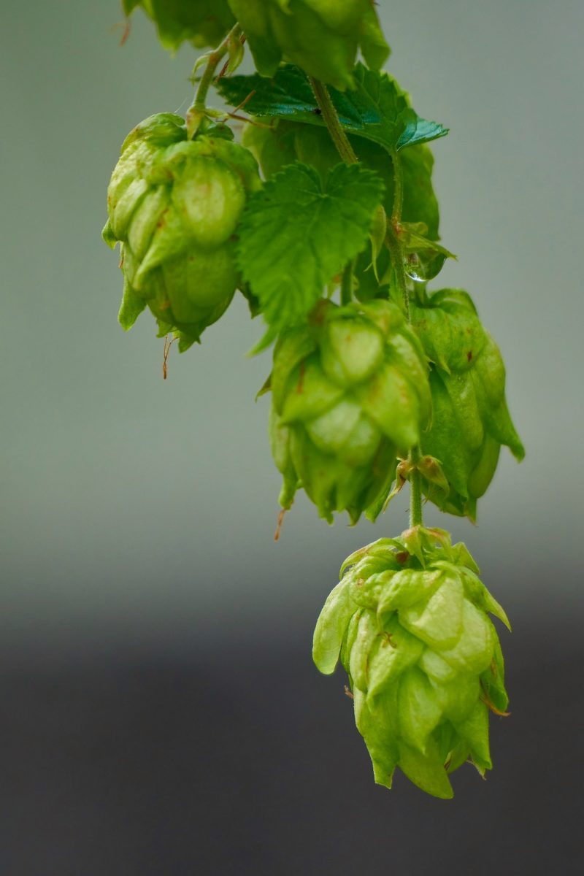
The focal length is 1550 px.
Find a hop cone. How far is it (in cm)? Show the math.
Location: (415, 656)
Endpoints: (396, 540), (442, 796)
Span in the image = sqrt((442 - 396)**2 + (796 - 540)**2) = 260 px
Physical span ~ 4.0 cm
Depth = focal length * physical span / span in the image = 1550 * 4.0 / 260 = 23.8 cm
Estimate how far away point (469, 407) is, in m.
0.262
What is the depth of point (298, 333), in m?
0.212
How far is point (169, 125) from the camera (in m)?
0.223
